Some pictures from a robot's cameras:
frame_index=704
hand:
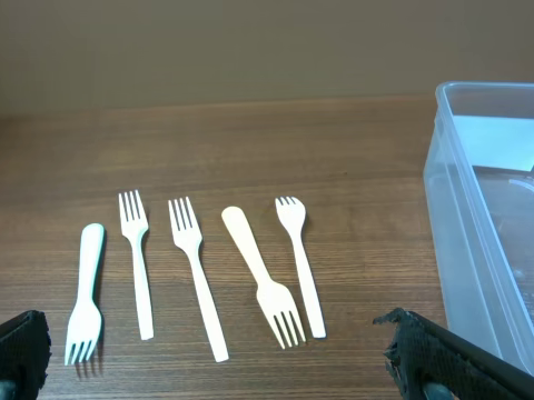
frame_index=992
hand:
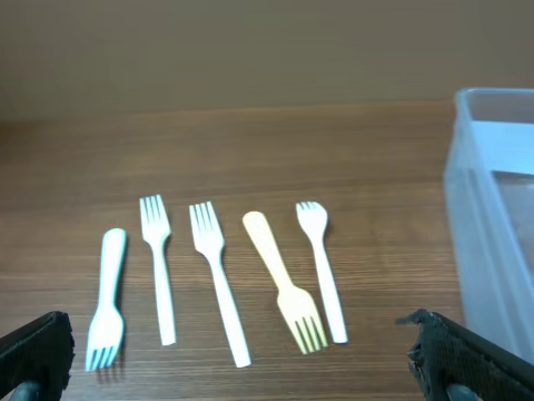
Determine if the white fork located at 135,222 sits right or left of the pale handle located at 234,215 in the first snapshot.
left
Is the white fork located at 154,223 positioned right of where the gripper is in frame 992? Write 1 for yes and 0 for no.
0
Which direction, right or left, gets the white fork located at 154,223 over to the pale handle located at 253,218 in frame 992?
right
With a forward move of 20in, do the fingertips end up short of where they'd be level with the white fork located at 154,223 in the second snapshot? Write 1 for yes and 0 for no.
0
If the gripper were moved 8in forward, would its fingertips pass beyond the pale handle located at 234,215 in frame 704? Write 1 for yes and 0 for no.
0
